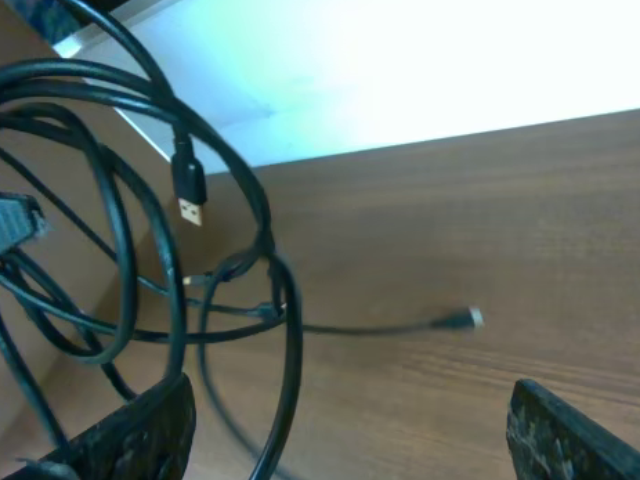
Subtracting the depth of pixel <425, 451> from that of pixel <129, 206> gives 0.60m.
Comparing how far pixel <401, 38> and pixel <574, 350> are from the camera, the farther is pixel <401, 38>.
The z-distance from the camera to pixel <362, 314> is 0.61m.
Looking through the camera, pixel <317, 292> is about 0.68m away.
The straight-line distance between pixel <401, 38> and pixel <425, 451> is 0.55m.
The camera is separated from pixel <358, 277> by 0.66m.
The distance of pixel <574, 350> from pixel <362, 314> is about 0.27m.
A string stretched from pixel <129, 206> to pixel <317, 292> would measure 0.59m.
